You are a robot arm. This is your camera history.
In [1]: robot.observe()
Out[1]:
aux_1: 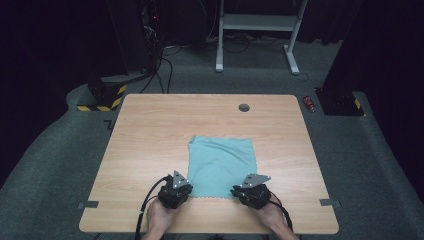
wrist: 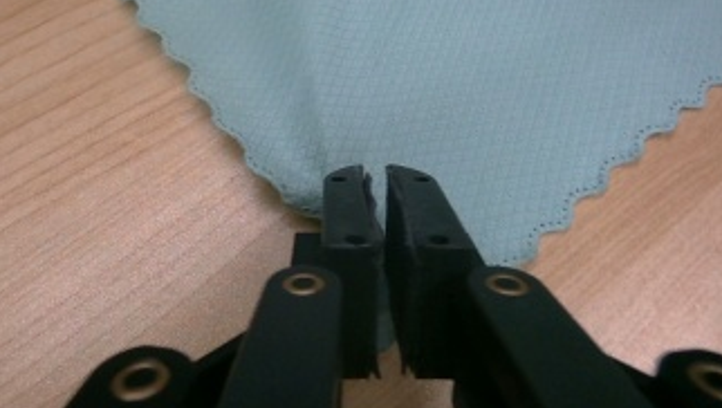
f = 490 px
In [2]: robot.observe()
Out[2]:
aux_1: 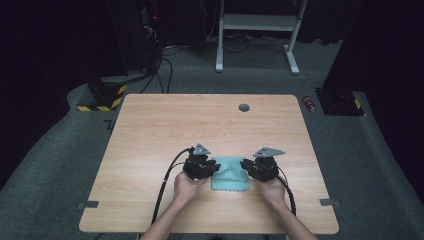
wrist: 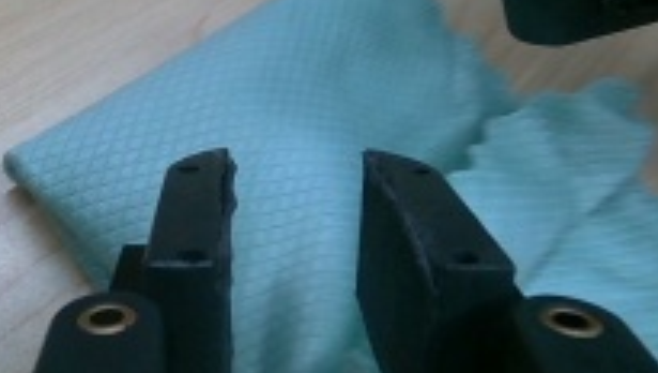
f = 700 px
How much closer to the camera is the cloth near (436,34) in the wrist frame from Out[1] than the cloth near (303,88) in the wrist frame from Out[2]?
3.9 centimeters
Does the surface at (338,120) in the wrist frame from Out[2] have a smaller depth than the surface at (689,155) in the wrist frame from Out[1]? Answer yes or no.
no
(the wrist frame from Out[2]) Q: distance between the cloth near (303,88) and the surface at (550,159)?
6.7 centimeters
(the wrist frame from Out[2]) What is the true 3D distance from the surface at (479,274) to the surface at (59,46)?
12.6 centimeters
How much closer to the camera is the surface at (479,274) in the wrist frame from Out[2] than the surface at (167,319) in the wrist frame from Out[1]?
2.9 centimeters
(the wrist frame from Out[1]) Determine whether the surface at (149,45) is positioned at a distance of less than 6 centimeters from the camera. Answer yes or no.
no
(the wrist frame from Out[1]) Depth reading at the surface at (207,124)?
11.7 centimeters
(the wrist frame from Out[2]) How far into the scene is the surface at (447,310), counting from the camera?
7.7 centimeters
